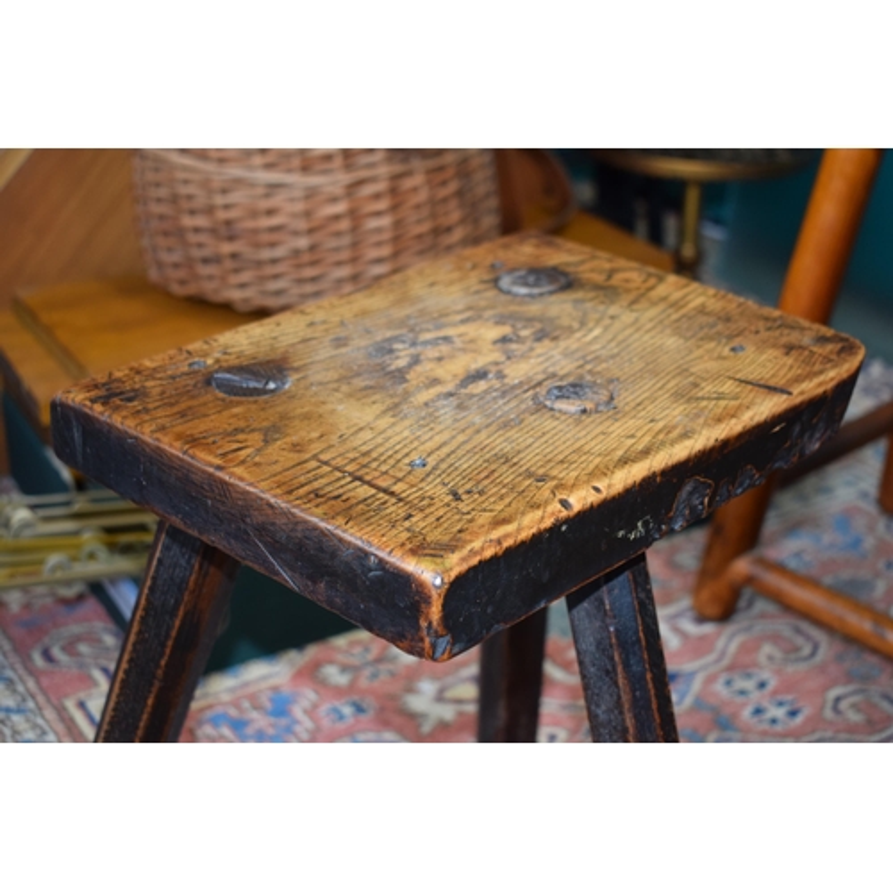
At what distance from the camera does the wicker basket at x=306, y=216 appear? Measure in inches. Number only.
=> 77.7
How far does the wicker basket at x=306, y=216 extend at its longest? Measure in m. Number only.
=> 0.330
